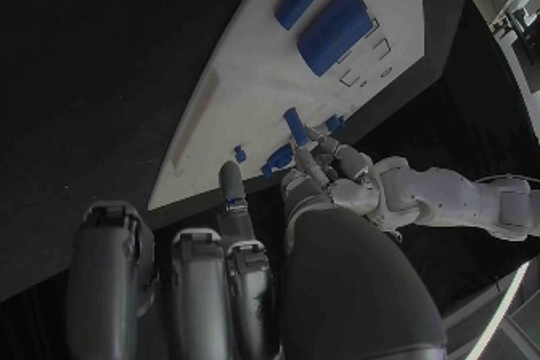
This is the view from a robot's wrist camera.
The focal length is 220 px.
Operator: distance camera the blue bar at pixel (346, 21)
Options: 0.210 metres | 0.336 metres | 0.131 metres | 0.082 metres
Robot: 0.131 metres
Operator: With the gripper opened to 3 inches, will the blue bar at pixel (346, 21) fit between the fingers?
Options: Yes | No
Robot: Yes
